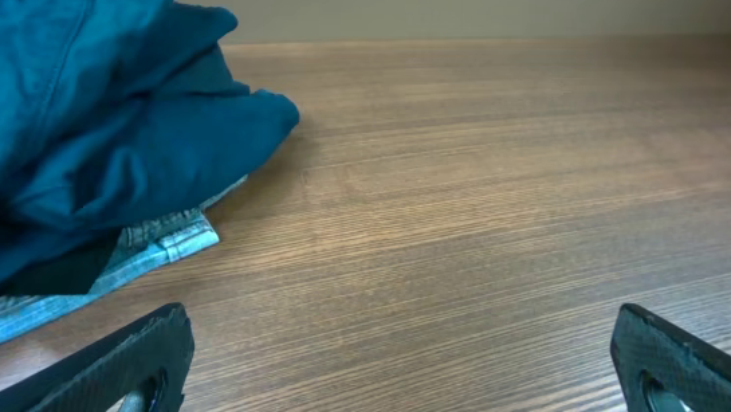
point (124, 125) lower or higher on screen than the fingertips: higher
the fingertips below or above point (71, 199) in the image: below
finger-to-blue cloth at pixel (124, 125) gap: 23.9 centimetres
